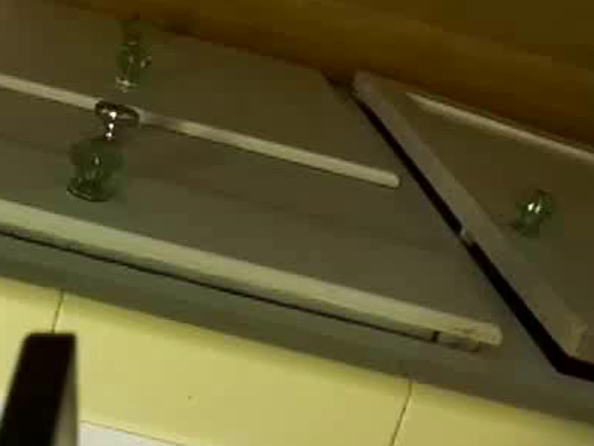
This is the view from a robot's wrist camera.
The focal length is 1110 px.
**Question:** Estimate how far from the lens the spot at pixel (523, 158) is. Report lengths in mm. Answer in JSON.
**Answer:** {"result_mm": 1120}

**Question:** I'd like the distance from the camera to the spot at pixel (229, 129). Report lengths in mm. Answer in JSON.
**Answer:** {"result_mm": 852}

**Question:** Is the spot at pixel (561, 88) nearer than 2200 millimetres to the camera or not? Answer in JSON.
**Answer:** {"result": true}

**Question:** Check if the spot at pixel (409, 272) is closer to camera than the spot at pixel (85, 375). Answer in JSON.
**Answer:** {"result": false}

